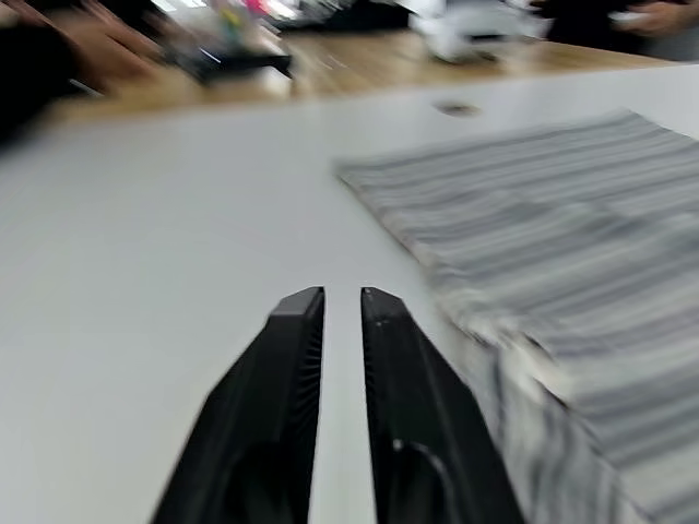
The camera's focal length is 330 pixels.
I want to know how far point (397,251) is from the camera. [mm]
217 mm.
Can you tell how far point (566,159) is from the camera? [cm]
30.9 cm.
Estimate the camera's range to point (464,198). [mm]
261 mm.
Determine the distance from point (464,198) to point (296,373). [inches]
9.4 in.
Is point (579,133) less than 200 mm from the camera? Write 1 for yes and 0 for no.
0
